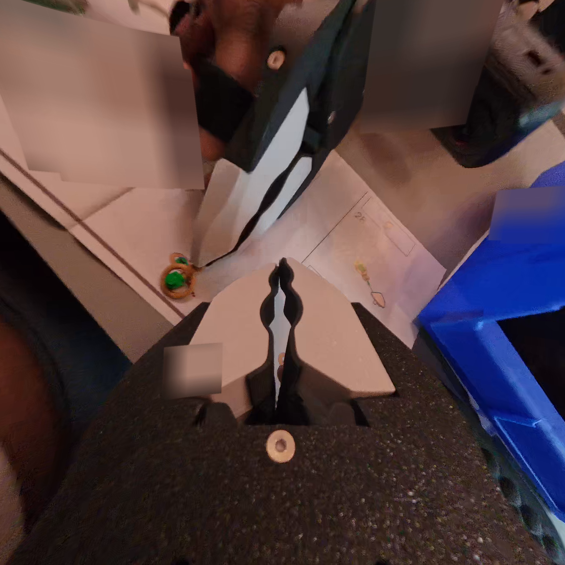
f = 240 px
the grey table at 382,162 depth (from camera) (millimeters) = 209
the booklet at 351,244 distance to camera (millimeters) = 179
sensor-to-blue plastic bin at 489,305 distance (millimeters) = 124
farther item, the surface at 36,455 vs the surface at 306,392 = surface at 36,455
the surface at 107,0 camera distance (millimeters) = 159
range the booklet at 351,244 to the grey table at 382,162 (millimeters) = 90
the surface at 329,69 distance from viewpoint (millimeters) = 99
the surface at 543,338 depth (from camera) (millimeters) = 187
